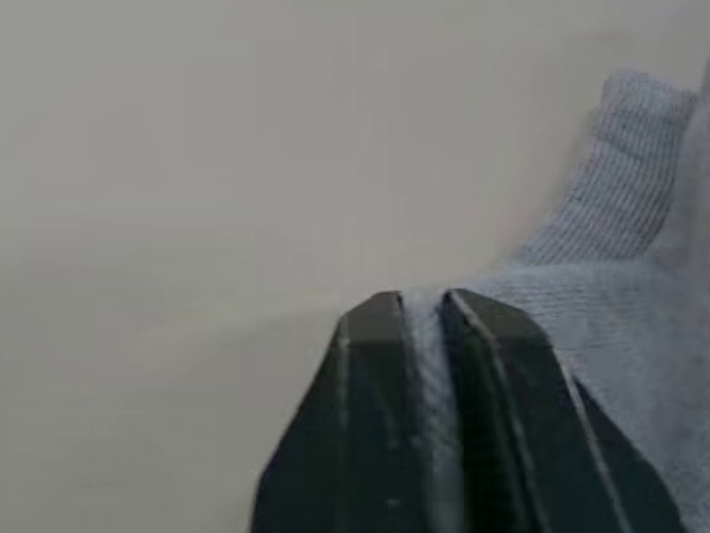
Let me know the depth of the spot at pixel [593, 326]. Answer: Depth: 11.1cm.
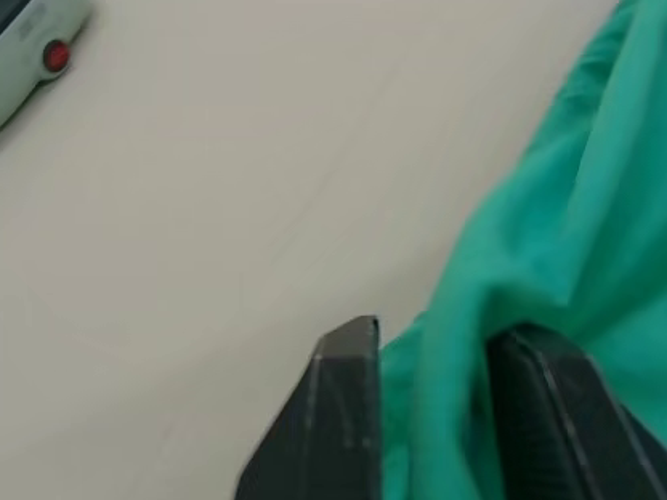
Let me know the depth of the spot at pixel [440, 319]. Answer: Depth: 8.2cm.
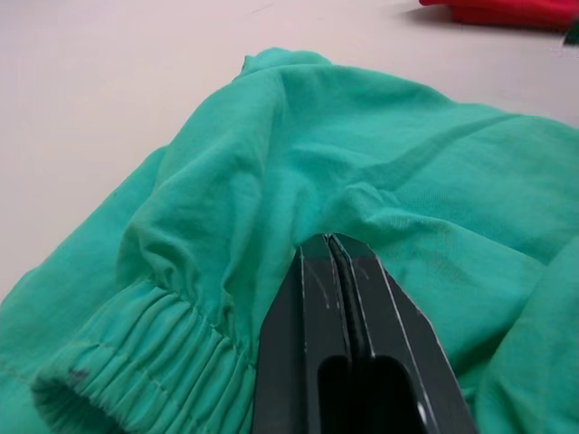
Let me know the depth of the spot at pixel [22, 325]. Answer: Depth: 8.4cm.
